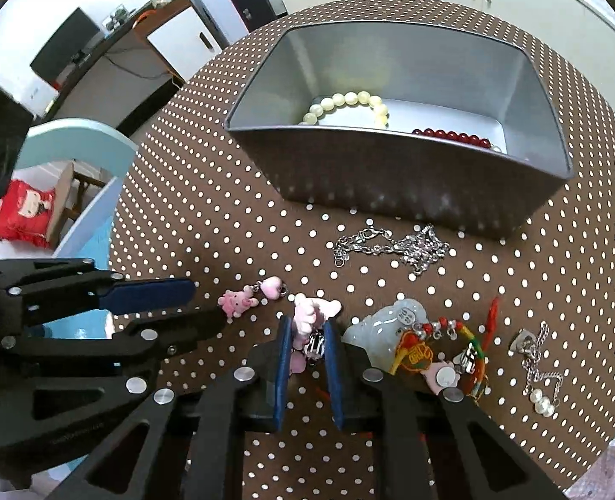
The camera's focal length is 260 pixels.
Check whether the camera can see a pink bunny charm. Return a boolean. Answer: true
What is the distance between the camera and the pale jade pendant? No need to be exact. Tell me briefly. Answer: Looks like 11 cm.
